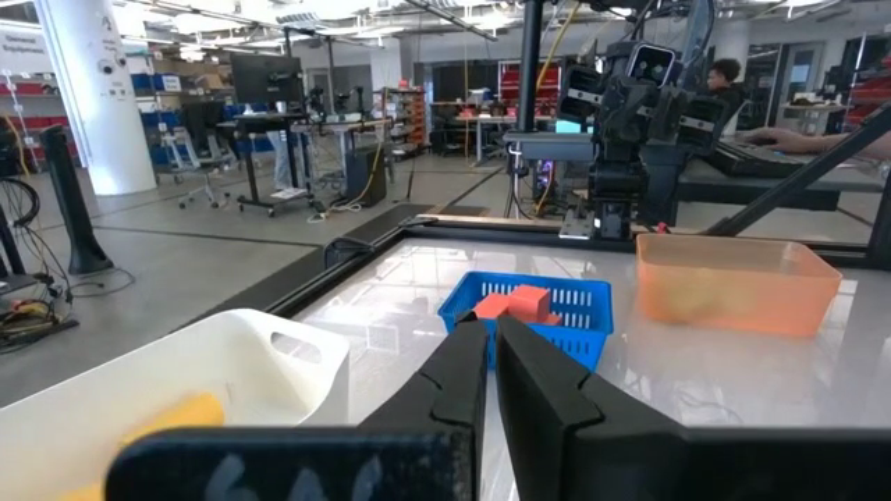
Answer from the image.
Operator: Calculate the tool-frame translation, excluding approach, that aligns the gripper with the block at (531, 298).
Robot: It's 6.6 cm right and 12.9 cm down.
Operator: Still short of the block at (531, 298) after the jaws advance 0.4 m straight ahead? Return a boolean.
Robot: false
